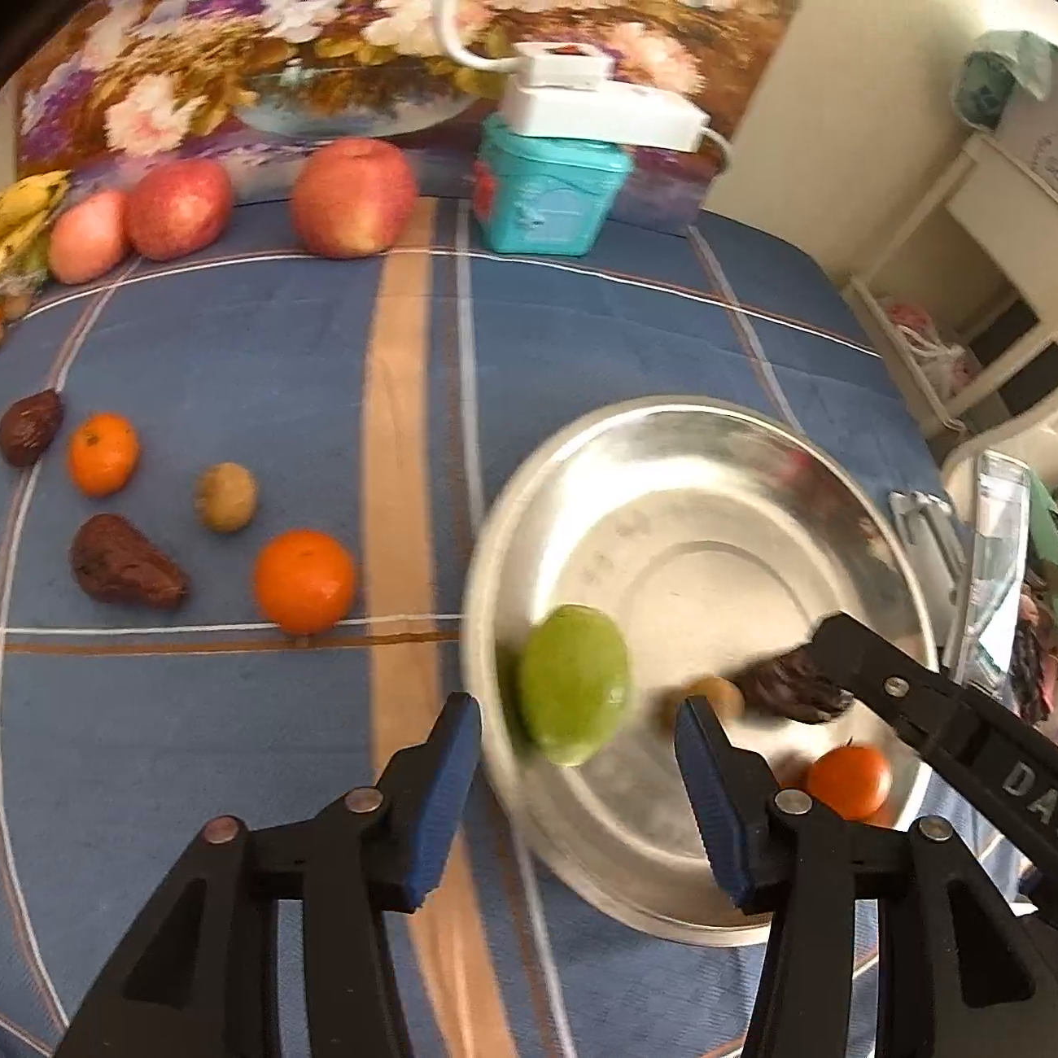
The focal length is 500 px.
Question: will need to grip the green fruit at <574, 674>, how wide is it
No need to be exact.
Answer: Roughly 4cm.

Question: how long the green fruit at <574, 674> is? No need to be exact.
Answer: Roughly 5cm.

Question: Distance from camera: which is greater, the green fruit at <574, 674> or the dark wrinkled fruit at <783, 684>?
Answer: The dark wrinkled fruit.

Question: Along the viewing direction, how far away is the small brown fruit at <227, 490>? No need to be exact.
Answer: Roughly 15cm.

